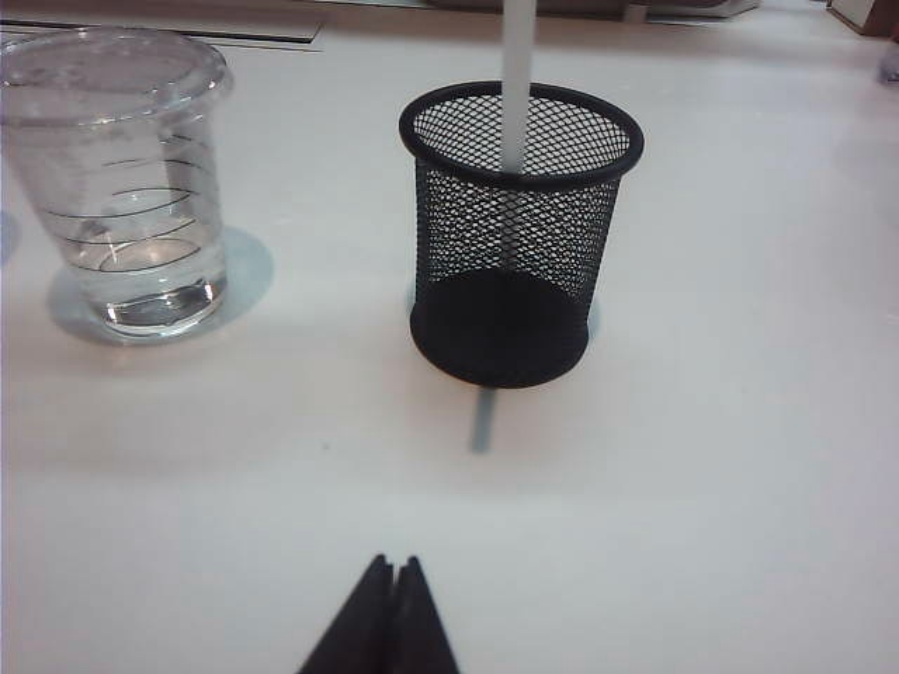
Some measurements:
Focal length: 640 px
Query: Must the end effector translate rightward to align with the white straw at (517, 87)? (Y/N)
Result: Y
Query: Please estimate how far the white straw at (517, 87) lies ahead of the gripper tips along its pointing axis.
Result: approx. 15.6 cm
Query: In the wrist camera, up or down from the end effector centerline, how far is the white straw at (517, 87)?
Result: 4.2 cm up
